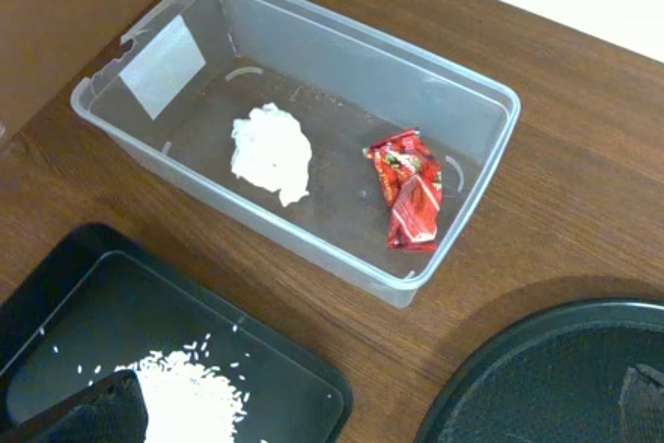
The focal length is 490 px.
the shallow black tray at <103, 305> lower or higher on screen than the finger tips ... Higher.
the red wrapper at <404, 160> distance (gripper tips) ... 34.5cm.
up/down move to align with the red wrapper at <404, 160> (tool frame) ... 6.9cm down.
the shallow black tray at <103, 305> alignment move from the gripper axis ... 23.5cm left, 16.7cm down.
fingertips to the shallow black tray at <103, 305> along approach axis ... 25.8cm.
